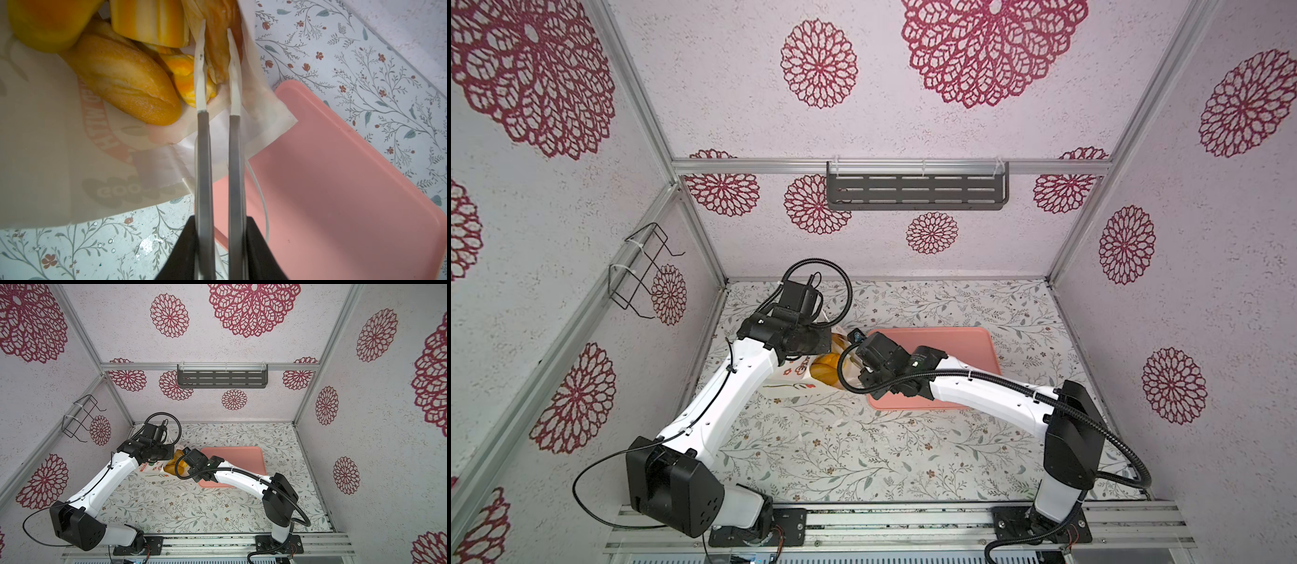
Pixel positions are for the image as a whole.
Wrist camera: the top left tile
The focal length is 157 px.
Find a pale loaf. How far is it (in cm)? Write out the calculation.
Location: (125, 80)
Opposite edges: (105, 101), (144, 53)
Apparent size = sqrt((144 - 105)^2 + (101 - 53)^2) = 62 px
Actual size ≈ 6.0 cm
Depth = focal length * actual size / apparent size = 157 * 6.0 / 62 = 15.2 cm
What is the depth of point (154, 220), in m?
0.22
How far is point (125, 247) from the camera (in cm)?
20.7
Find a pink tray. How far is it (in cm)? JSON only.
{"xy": [339, 181], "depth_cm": 26.3}
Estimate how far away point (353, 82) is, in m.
0.31
